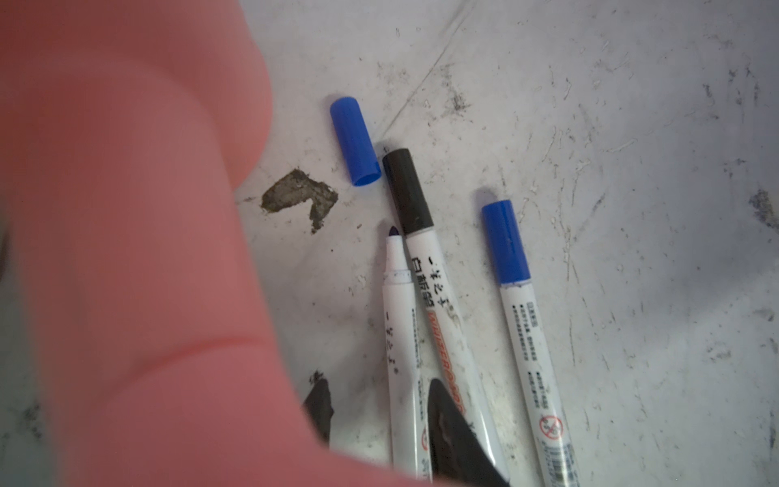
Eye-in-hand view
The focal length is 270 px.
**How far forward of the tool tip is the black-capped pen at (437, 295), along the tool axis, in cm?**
2.9

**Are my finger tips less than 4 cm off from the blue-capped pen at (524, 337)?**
no

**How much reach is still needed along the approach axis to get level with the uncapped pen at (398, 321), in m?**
0.025

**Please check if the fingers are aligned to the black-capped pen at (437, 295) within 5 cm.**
yes

